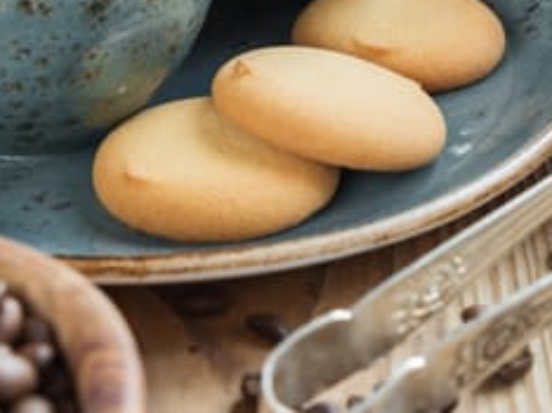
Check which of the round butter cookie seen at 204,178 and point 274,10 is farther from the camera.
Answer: Point 274,10 is further away.
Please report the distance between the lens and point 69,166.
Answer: 54.2 cm, roughly.
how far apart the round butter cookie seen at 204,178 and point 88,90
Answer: Around 3.8 cm.
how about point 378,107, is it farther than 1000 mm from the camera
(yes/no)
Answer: No
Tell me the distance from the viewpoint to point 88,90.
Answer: Maybe 52.5 cm.
